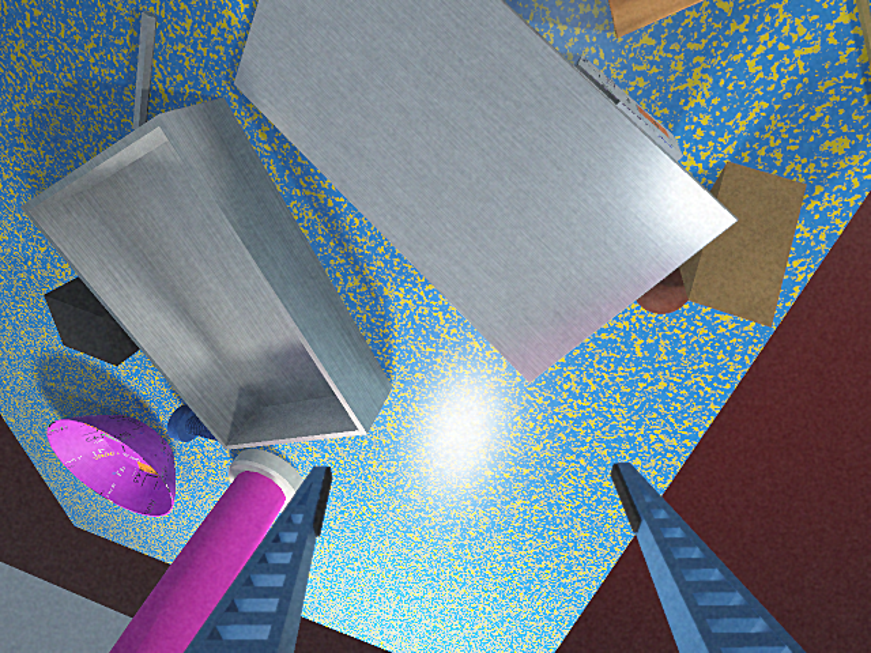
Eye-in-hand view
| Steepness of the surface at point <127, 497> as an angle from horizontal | 56° |
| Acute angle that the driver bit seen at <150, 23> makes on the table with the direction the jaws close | 60° |
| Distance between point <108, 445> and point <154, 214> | 40.4 cm |
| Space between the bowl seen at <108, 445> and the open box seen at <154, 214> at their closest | 15.2 cm |
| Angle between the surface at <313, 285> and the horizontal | 90° |
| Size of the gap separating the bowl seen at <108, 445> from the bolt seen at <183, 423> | 5.3 cm |
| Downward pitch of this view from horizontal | 52° |
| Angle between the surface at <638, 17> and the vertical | 90° |
